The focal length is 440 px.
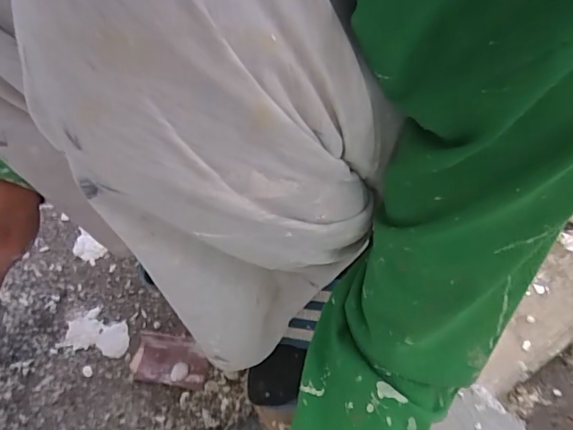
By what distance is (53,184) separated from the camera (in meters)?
0.429

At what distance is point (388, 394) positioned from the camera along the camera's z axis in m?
0.290

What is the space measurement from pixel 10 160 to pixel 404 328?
1.181 ft

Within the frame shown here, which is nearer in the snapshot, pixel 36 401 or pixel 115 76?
pixel 115 76

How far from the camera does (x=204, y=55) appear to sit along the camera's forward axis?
0.128 meters

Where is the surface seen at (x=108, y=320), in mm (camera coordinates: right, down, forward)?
(-325, 192, 808)

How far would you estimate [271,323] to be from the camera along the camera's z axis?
0.404m

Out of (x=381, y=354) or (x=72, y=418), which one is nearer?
(x=381, y=354)

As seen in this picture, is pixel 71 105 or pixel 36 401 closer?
pixel 71 105

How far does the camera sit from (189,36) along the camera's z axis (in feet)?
0.409

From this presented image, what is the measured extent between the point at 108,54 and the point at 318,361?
271 mm

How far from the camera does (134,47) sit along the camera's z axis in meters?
0.125

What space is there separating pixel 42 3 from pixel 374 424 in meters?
0.289

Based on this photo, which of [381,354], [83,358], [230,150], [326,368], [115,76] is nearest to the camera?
[115,76]

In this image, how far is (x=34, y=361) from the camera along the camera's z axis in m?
0.771

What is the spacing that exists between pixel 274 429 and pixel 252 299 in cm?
36.8

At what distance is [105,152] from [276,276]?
0.243 m

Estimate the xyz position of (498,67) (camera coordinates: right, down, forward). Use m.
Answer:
(0.068, -0.047, 0.141)

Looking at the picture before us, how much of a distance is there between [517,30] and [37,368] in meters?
0.861

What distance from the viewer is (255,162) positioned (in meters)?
0.166

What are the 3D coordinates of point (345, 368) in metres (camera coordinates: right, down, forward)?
(0.041, 0.107, 0.308)

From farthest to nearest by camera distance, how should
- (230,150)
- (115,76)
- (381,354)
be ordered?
1. (381,354)
2. (230,150)
3. (115,76)

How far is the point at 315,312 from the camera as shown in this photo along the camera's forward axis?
18.26 inches
